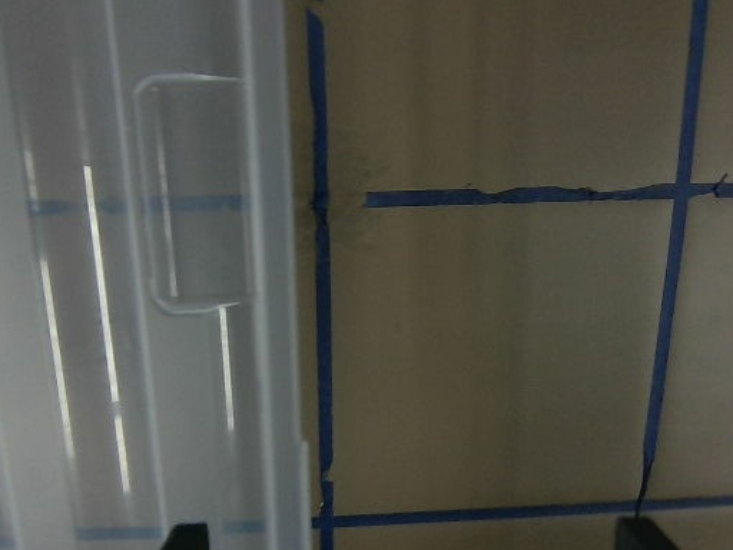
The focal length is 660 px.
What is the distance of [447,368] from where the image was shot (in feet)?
1.51

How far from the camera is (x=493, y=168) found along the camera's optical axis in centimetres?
42.8

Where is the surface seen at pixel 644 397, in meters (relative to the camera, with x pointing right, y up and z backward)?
(0.201, -0.089, -0.477)

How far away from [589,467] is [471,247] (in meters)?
0.19

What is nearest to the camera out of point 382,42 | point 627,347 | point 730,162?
point 382,42

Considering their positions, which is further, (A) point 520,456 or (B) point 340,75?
(A) point 520,456

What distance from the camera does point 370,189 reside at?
42.6 centimetres

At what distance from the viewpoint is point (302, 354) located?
45.1cm

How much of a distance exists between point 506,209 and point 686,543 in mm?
308

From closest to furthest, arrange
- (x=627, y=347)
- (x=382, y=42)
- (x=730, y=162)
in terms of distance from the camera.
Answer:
(x=382, y=42) < (x=730, y=162) < (x=627, y=347)

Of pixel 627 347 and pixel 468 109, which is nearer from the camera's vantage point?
pixel 468 109

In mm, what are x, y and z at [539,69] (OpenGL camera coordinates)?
(107, 127, -414)

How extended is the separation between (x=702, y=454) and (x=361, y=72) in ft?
1.22

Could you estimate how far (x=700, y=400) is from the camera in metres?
0.48

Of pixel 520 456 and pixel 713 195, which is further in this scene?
pixel 520 456

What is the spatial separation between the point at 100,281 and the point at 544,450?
1.090ft

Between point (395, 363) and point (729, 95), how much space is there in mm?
277

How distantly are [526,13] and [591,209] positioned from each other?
13.1 cm

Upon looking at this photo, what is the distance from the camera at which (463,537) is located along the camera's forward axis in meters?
0.50

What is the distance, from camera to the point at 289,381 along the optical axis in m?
0.28

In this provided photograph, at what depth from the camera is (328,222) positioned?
16.93 inches

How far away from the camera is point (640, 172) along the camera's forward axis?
43.4 cm

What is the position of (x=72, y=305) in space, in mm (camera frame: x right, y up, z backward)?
(-193, -20, -434)
